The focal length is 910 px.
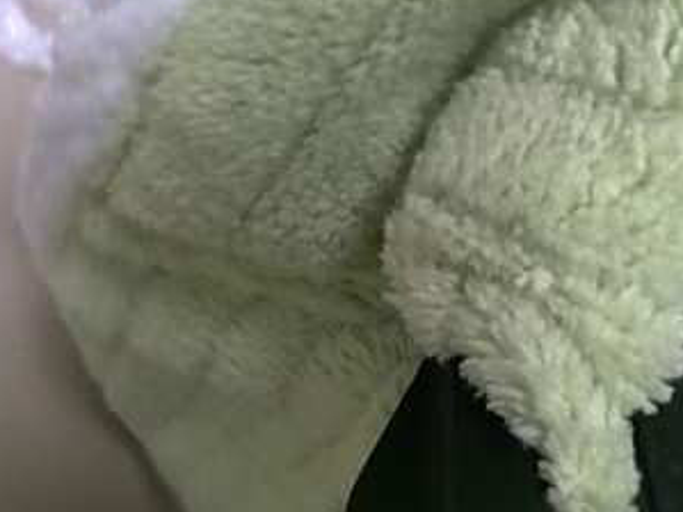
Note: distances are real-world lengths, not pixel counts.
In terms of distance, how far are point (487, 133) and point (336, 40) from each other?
1.7 cm

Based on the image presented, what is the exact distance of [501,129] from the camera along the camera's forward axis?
7.0 centimetres

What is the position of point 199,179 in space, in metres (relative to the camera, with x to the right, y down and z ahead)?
(-0.014, -0.008, 0.094)

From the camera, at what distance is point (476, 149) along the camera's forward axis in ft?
0.23

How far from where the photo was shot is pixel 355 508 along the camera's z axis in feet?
0.21

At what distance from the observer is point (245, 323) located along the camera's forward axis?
0.365 feet

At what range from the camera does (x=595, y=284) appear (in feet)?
0.22

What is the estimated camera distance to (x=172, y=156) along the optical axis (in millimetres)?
95

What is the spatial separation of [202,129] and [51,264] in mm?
57

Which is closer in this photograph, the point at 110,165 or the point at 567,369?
the point at 567,369

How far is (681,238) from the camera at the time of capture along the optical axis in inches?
2.58

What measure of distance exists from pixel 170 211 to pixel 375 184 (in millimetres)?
26

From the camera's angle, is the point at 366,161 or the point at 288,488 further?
the point at 288,488

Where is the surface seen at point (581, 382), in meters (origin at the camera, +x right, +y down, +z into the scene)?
(0.018, 0.009, 0.065)

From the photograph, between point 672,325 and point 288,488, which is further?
point 288,488

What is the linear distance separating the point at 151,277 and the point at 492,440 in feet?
0.21

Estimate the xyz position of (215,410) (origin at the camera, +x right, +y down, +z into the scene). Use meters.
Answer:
(-0.017, 0.021, 0.126)

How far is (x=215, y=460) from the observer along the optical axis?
135mm

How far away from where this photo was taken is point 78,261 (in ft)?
0.42
